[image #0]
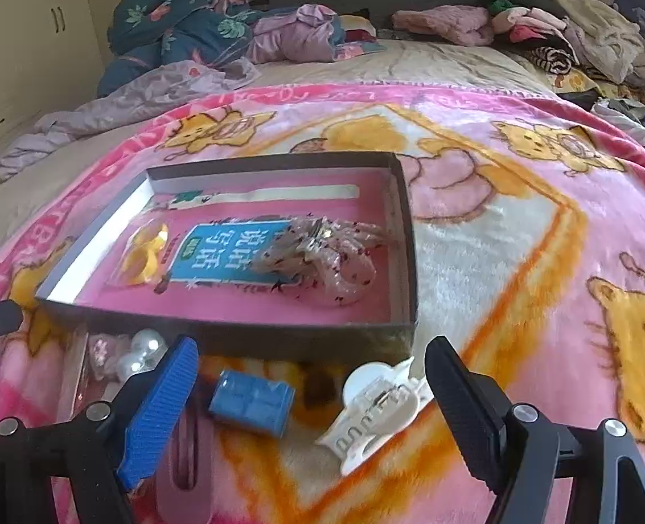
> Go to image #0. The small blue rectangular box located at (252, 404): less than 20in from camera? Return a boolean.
True
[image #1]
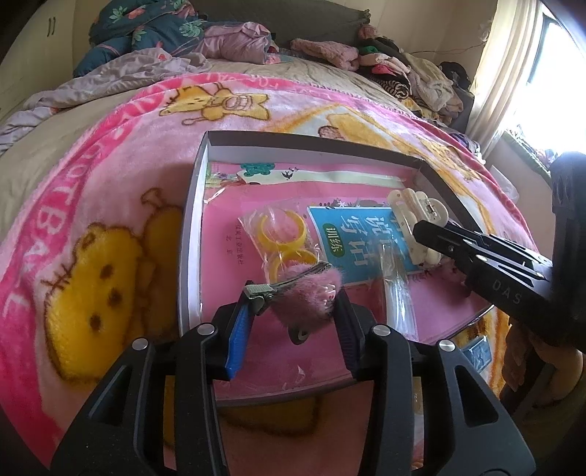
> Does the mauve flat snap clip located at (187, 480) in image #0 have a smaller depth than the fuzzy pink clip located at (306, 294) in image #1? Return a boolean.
False
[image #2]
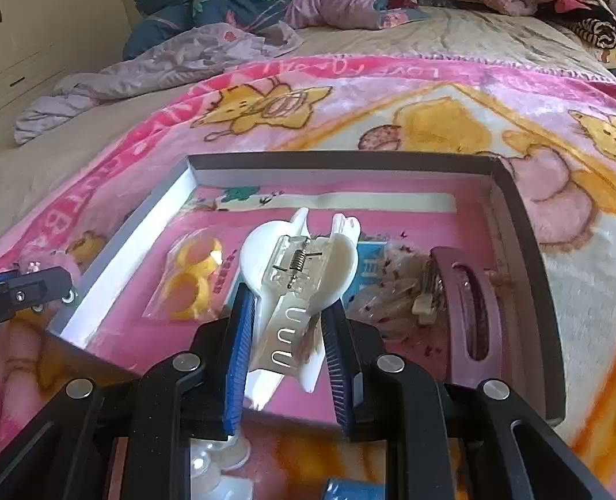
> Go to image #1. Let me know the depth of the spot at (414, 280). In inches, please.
7.1in
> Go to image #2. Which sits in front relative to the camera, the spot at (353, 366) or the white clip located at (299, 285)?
The spot at (353, 366)
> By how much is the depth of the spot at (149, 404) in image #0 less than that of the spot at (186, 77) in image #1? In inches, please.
12.1in
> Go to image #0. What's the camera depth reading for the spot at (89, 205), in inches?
16.4in
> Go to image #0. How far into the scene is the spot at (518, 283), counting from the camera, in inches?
9.4in
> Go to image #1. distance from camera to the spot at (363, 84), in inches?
38.2in
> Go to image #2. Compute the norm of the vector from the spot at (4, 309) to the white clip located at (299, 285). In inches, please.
6.1in
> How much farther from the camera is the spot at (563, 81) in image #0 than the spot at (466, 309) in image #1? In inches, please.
36.5in
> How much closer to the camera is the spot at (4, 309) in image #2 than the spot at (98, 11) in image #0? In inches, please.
67.1in
